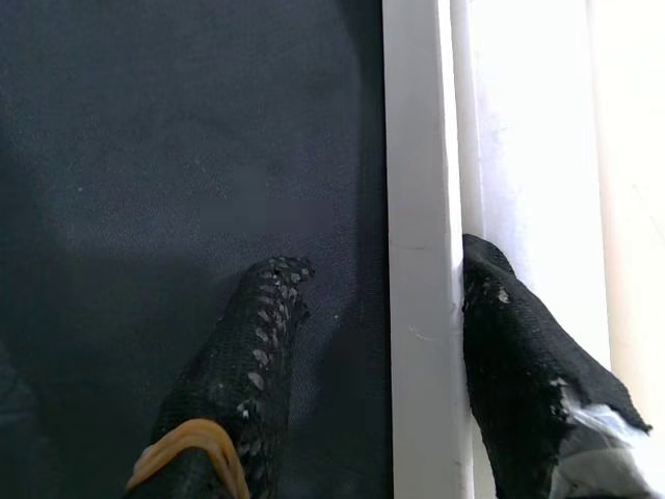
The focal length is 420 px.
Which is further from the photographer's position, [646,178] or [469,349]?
[646,178]

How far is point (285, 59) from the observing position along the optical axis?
0.116 meters

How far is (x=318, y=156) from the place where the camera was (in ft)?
0.370

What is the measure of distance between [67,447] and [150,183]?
65mm

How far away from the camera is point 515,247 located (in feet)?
0.331

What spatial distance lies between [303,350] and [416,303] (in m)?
0.030

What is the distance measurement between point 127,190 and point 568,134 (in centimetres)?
11.5

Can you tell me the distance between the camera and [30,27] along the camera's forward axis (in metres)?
0.109

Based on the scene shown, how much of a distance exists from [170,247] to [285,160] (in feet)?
0.122

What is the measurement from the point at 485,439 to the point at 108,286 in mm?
90

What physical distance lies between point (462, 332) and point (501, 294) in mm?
16

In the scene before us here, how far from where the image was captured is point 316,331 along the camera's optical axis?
0.344 feet

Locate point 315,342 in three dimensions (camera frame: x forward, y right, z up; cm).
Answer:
(10.4, -0.3, -2.4)

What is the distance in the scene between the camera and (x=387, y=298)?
0.353ft

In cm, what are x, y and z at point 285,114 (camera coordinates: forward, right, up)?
(11.4, -1.2, 3.6)

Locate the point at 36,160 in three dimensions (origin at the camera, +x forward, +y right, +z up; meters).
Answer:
(0.105, -0.073, 0.022)

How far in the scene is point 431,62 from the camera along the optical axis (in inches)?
3.96

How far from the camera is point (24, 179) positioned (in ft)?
0.342

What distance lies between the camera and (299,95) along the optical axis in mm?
115
